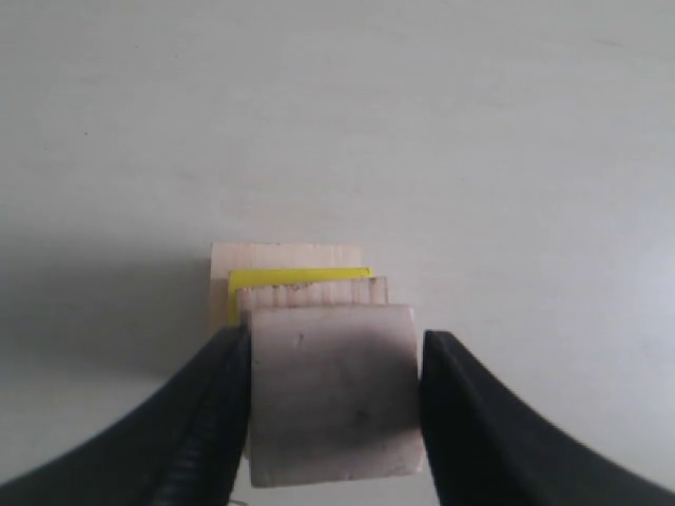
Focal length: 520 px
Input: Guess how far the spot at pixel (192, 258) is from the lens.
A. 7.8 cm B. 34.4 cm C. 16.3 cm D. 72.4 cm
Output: B
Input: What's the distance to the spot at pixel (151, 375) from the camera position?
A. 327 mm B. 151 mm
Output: A
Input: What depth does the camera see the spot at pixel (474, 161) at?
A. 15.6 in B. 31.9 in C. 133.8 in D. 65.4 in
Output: A
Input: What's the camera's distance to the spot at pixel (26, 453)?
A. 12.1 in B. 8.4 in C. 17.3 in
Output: A
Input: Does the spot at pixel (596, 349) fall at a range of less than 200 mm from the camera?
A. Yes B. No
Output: B
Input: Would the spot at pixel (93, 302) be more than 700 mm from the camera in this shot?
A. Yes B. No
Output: B
